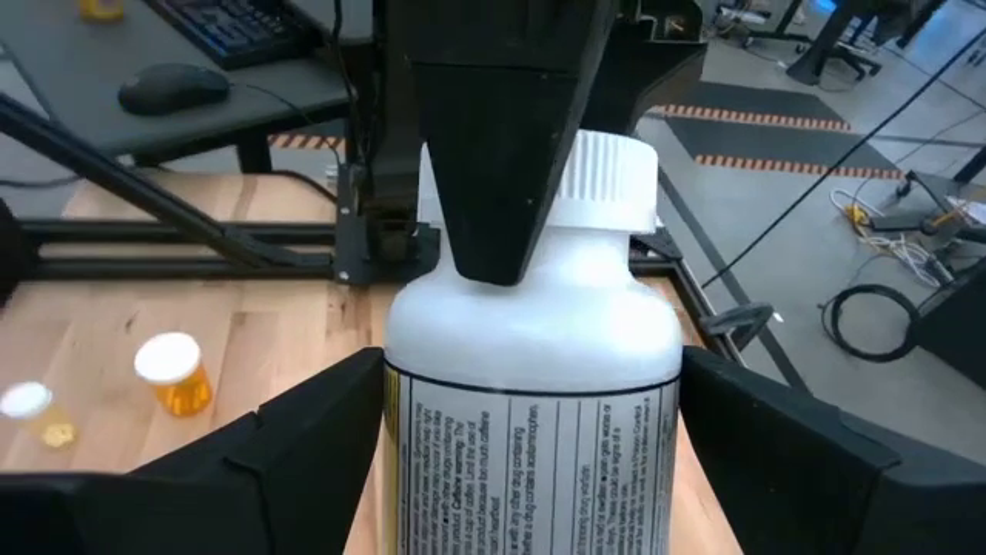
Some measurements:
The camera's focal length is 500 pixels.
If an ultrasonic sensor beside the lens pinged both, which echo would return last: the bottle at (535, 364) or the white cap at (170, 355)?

the white cap

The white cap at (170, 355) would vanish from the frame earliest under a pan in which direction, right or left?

right

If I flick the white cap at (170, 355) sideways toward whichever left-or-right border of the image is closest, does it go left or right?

left

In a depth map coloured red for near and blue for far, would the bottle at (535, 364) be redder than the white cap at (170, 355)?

yes

